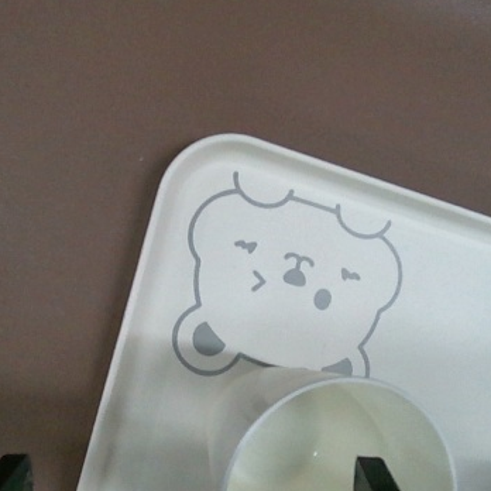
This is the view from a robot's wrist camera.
- What's the camera depth reading for the tray at (284, 258)? Tell me briefly.
- That's 24.8 cm.
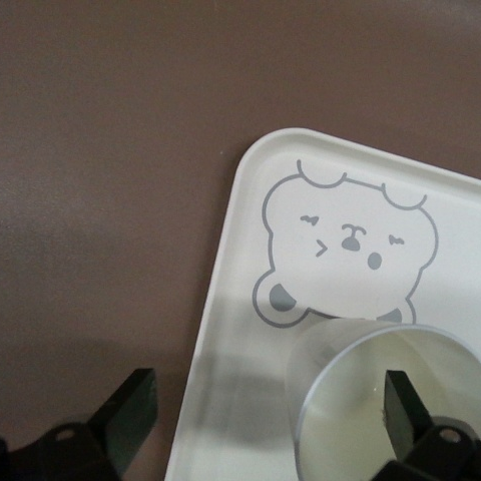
- What's the camera depth reading for the cup at (326, 428)? Tell me briefly.
- That's 20.2 cm.
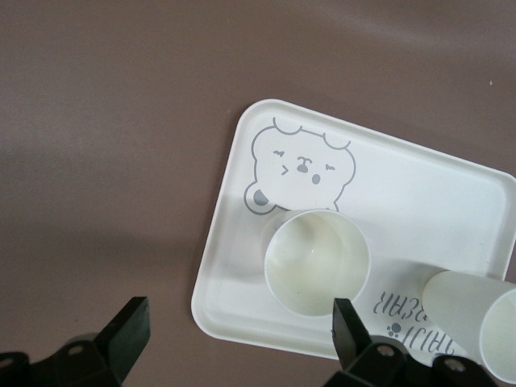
- What's the camera depth reading for the tray at (432, 211)? Tell me briefly.
- That's 31.8 cm.
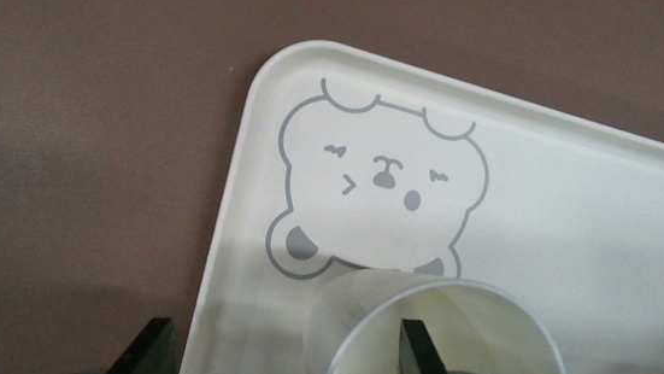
- What's the camera depth reading for the cup at (485, 335)? Tell me briefly.
- That's 17.6 cm.
